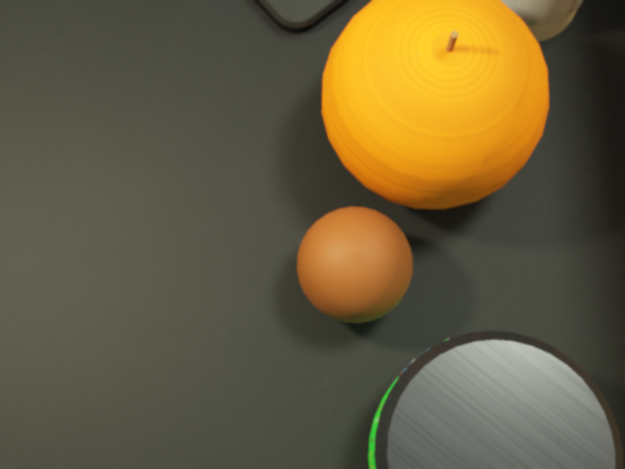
Q1. Between point 551,425 and the ball near 354,265, how far is it? A rough figure will do.
A1. Somewhere around 9 cm.

Q2. Of the two, point 153,90 and point 351,63, which one is farther back?
A2. Point 153,90, it's more distant.

Q3. What is the distance between the camera and the ball near 354,265? A rough figure will do.
A3. Its depth is about 32 cm.

Q4. Estimate how far from the lens point 325,78 is. A rough figure will do.
A4. The depth is 33 cm.

Q5. Can you estimate how far point 414,123 is from point 351,63? A rough figure will do.
A5. Straight line: 3 cm.

Q6. I want to know how far point 153,90 is from point 325,78. A rough figure will do.
A6. It comes to 9 cm.

Q7. dist point 494,435 to point 451,115? A rough figure will do.
A7. Best guess: 11 cm.

